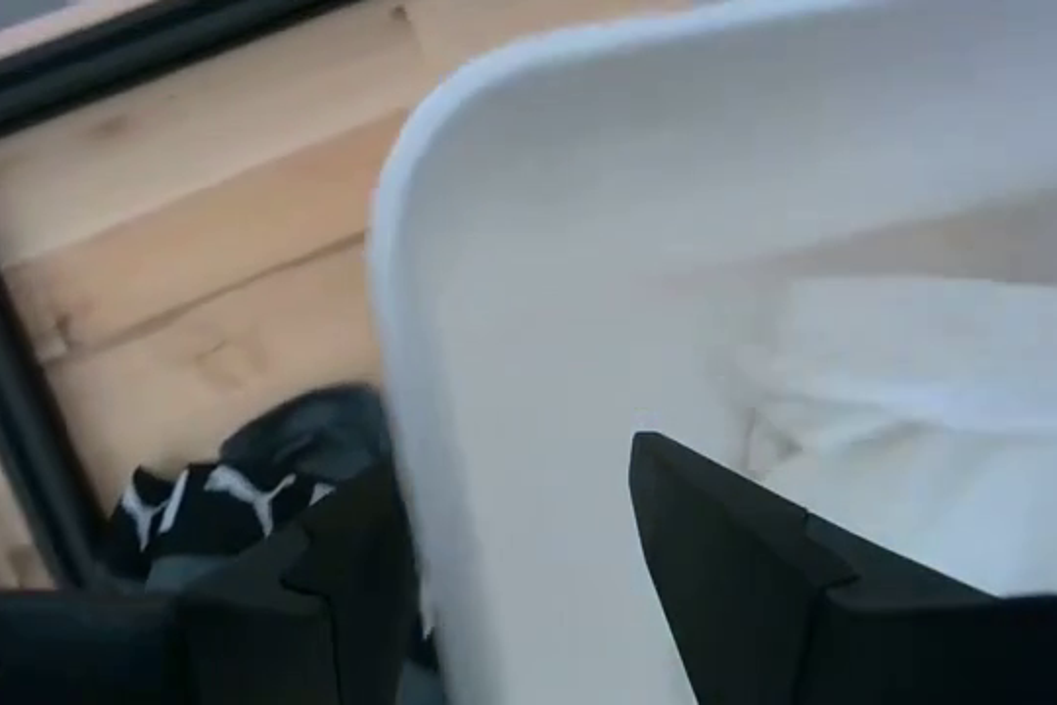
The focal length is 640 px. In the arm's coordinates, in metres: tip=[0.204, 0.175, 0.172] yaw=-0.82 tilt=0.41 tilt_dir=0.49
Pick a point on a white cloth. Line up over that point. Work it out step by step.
White cloth: pixel (919, 343)
Where the gripper would land: (458, 416)
Error right in the picture ≈ 0.195 m
Error up in the picture ≈ 0.033 m
Picture right, in the arm's axes = (cos(yaw), sin(yaw)) = (cos(-0.82), sin(-0.82)) = (0.682, -0.731)
Picture up, in the arm's axes = (-sin(yaw), cos(yaw)) = (0.731, 0.682)
Move = error right × picture right + error up × picture up = 0.195 × (0.682, -0.731) + 0.033 × (0.731, 0.682) = (0.157, -0.120) m
New position = tip + move = (0.204, 0.175) + (0.157, -0.120) = (0.361, 0.055) m
Length of the move = √(0.157² + (-0.120)²) = 0.198 m
Lined up to begin with (within 0.02 m)? 0.198 ≥ 0.02, so no
